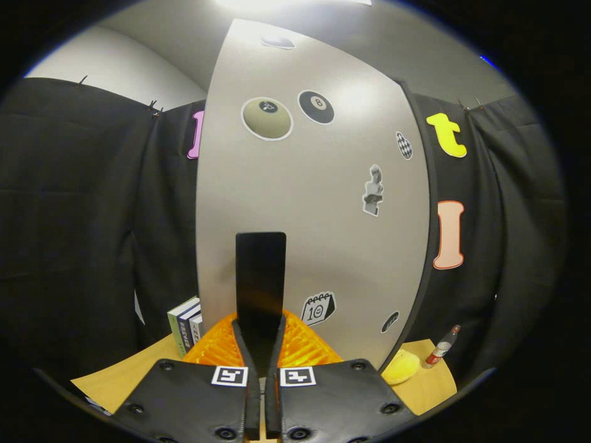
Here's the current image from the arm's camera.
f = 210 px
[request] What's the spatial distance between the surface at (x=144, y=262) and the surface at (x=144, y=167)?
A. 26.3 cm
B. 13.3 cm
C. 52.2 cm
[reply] C.
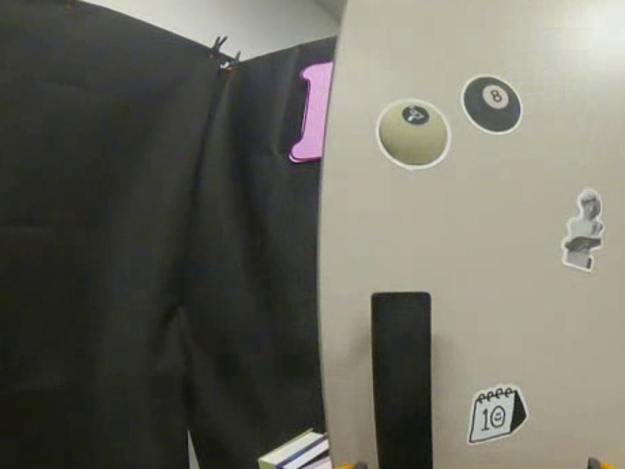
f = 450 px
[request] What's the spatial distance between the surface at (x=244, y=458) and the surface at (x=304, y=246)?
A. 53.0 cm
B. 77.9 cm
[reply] A.
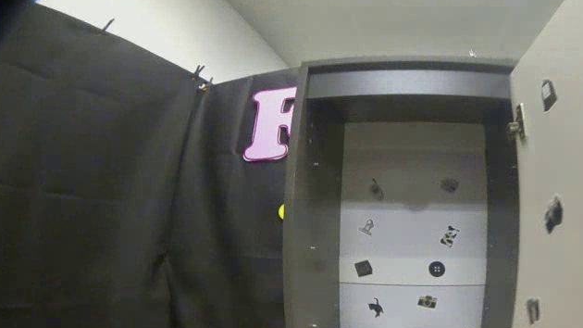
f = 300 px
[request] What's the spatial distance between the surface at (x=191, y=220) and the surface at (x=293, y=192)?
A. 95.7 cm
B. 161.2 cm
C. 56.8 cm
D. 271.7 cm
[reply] C.
